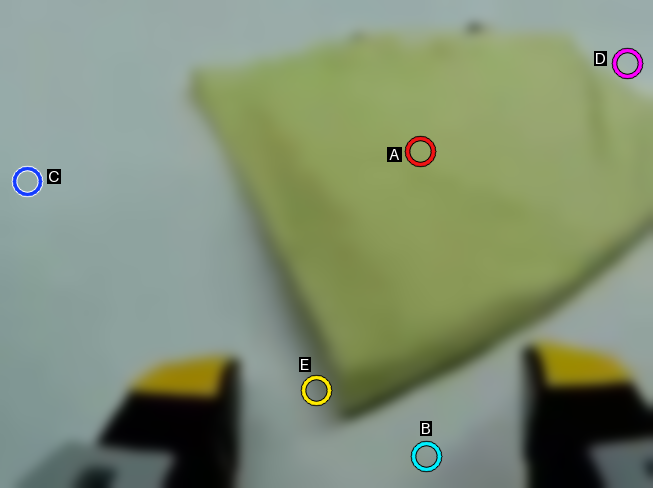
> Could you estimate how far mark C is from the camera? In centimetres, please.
18 cm
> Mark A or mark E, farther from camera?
mark A
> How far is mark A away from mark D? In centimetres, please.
34 cm
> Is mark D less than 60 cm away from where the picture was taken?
yes
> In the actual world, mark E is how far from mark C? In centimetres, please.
17 cm
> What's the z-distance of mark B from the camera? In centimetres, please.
13 cm
